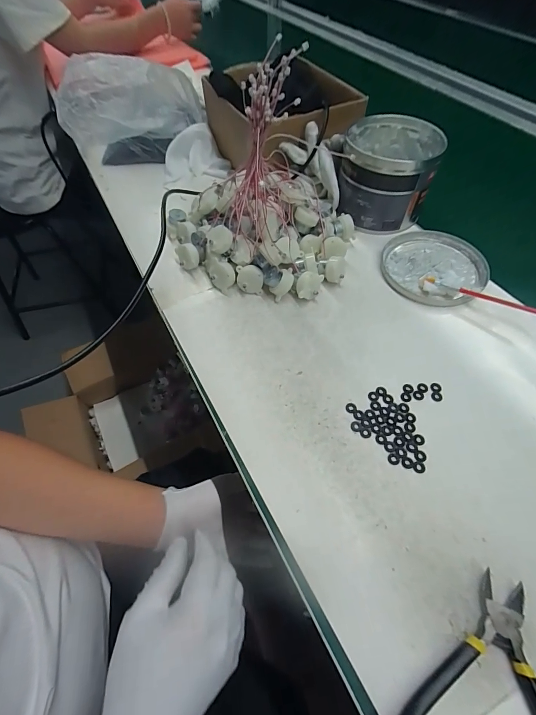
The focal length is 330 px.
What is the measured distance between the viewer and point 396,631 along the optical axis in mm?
234

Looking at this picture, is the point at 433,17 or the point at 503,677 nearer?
the point at 503,677

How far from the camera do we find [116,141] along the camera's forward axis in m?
0.56

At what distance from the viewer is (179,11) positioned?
847 mm

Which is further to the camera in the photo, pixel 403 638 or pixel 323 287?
pixel 323 287

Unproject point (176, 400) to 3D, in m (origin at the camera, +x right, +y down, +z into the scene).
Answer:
(-0.275, 0.129, 0.996)

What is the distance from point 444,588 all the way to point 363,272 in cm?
33.6

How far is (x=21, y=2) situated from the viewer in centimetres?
64.7

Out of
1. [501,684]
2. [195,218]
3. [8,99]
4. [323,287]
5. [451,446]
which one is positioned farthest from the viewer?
[8,99]

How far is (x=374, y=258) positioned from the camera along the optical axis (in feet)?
1.46

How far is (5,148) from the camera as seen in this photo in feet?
2.71

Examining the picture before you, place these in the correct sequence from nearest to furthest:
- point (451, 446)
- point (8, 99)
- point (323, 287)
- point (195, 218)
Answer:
point (451, 446)
point (323, 287)
point (195, 218)
point (8, 99)

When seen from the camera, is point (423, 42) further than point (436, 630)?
Yes

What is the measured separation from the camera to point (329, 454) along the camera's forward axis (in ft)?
1.01

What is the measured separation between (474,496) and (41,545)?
0.40m

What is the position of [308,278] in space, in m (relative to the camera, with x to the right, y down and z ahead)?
(0.049, -0.095, 0.402)

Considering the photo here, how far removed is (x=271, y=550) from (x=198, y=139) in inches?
25.39

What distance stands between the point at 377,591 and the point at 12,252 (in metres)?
1.55

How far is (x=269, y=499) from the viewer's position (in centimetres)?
28.6

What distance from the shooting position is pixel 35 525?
334 millimetres

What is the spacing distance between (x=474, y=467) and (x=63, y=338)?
1.42 m

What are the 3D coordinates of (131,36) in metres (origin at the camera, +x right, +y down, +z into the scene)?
(-0.359, -0.845, 0.875)
